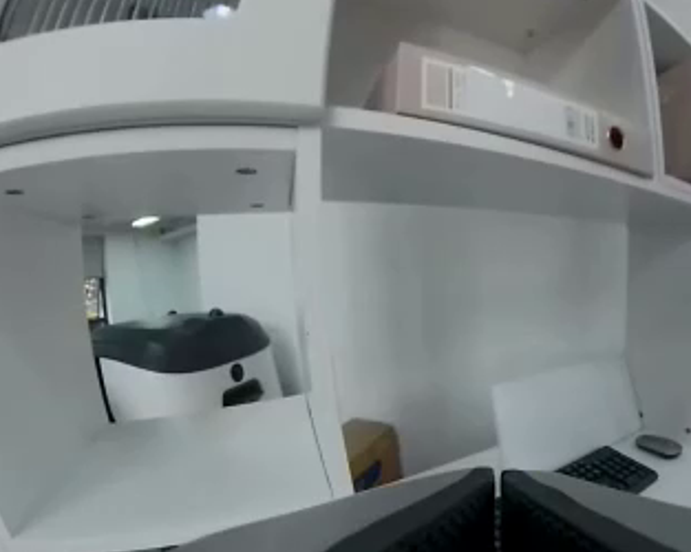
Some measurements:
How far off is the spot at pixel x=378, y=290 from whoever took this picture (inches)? 42.4 in.
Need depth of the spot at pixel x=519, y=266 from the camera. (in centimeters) 79.1 cm.
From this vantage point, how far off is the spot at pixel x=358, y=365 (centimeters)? 114.4 cm.
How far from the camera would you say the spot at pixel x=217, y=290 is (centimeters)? 163.9 cm.
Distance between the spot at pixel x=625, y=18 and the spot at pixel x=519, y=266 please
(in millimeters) 618 mm.
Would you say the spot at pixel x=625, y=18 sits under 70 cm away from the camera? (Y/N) Y.
